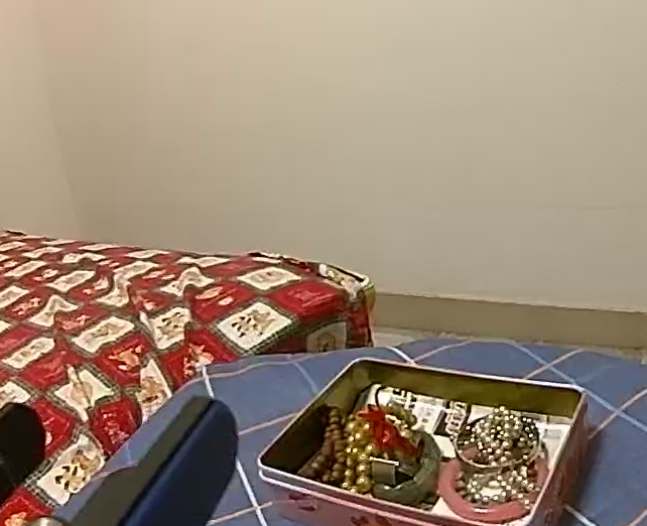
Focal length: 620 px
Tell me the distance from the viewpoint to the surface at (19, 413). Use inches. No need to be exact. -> 6
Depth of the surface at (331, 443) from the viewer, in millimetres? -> 449
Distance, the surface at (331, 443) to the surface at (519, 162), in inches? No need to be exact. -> 47
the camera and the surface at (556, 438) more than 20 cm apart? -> yes
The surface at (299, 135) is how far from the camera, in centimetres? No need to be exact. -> 177
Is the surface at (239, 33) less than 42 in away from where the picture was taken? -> no
